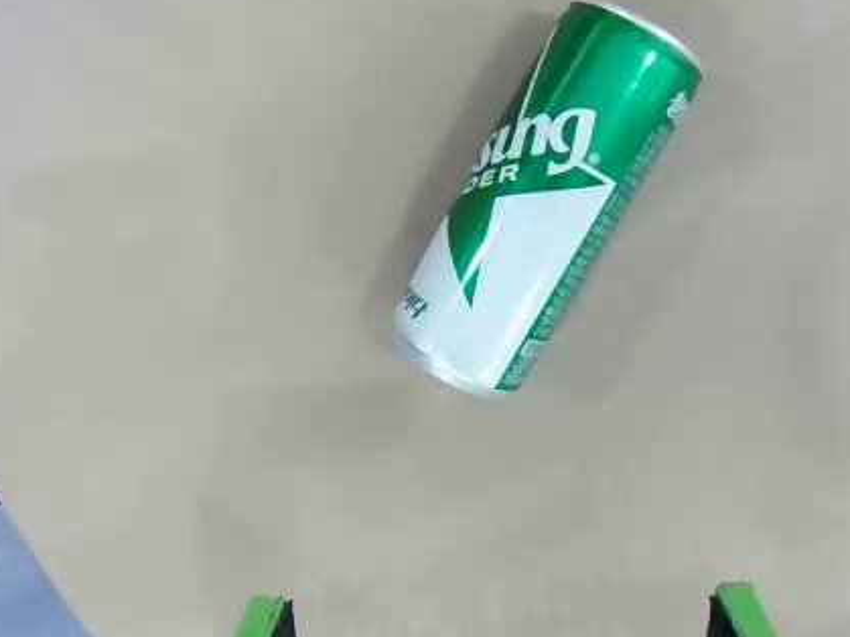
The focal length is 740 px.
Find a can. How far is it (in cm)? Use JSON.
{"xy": [552, 181], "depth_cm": 21.5}
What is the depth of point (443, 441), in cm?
30.0
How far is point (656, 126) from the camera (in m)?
0.216
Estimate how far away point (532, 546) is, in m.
0.320
